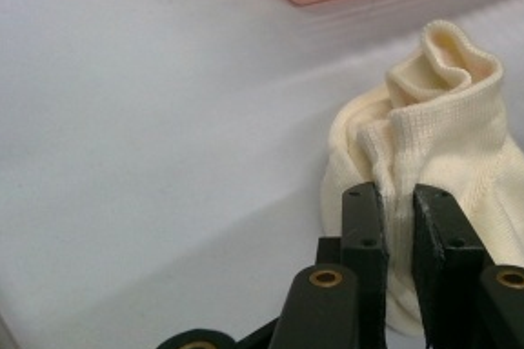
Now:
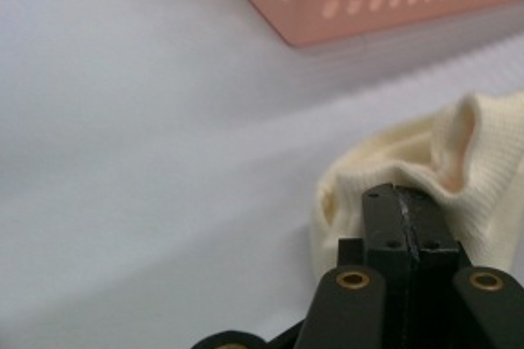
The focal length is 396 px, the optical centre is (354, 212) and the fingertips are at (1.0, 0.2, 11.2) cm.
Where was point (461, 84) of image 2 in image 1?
[474, 39]
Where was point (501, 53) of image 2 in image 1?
[516, 8]
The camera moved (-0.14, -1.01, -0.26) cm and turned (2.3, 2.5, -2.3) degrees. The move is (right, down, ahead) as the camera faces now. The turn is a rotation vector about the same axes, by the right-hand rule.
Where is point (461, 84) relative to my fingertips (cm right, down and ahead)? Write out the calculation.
In image 1: (474, 39)
Lens distortion: small
With the camera's turn undone = (474, 39) rotated by (-2.3, -2.5, 2.3) degrees = (460, 64)
Shift in y = 64 - 84 = -20 px
Pixels from centre = 64 - 212 = -148 px
Depth = (focal length × move down - pixels from centre × move ahead) / shift = (396 × (-1.01) - (-148) × (-0.26)) / (-20) = (-399.96 - 38.48) / (-20) = -438.44 / (-20) = 21.9 cm
Right of the camera = (x - centre x) × depth / focal length = (461 - 354) × 21.9 / 396 = 5.9 cm
Down from the camera = (y - centre y) × depth / focal length = (84 - 212) × 21.9 / 396 = -7.1 cm
From the fingertips = (right, down, depth) - fingertips = (5.9, -7.1, 21.9) - (1.0, 0.2, 11.2) = (4.9, -7.3, 10.7) cm
If I closed now, would that point be between the fingertips? no
